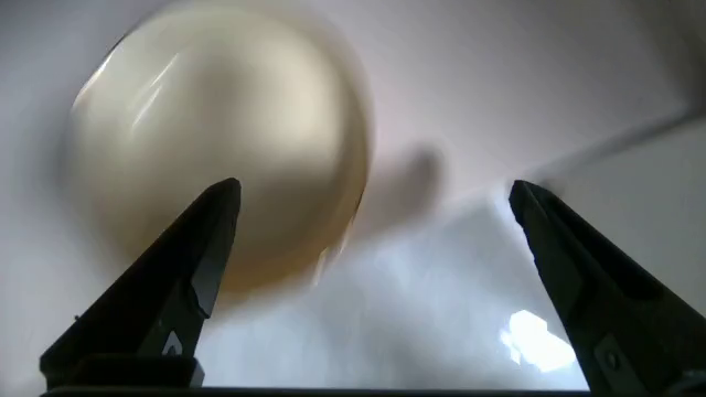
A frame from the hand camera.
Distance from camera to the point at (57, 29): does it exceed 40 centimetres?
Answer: no
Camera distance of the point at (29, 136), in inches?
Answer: It's roughly 8.1 inches from the lens.
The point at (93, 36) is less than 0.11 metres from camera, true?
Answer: no
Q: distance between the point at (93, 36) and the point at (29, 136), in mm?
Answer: It's about 68 millimetres.
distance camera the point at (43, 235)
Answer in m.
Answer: Close to 0.196 metres.
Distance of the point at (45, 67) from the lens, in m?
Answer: The point at (45, 67) sits about 0.210 metres away.
